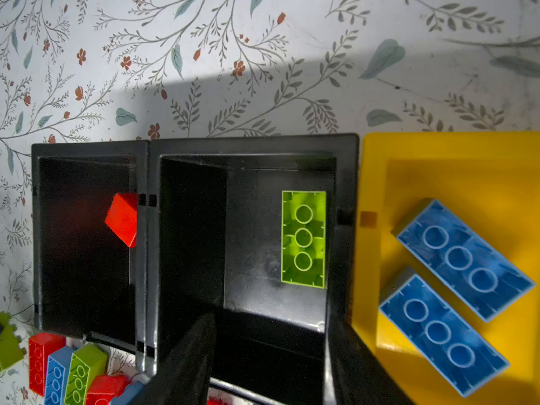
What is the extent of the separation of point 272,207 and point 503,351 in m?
0.179

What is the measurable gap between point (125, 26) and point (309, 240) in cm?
28.6

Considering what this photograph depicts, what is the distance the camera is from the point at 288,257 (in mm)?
170

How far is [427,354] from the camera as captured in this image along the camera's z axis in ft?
0.452

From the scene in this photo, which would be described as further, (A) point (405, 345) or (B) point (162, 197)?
(A) point (405, 345)

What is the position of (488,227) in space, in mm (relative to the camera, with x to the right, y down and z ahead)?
(142, 15, 144)

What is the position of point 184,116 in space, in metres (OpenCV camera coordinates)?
(-0.084, -0.079, 0.224)

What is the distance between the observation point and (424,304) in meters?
0.137

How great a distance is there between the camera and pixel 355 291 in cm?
10.0

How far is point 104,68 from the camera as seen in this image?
10.17 inches

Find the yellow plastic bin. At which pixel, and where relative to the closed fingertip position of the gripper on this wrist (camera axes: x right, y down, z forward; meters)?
(451, 147), offset (0.069, -0.069, -0.009)

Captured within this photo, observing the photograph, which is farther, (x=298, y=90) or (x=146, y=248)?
(x=298, y=90)

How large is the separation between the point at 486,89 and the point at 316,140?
0.131m

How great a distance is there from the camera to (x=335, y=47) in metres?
0.173

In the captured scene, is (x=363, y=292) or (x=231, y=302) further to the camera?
(x=231, y=302)

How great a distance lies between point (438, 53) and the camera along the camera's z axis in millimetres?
150

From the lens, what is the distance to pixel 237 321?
0.210 meters

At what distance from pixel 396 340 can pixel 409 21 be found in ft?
0.698
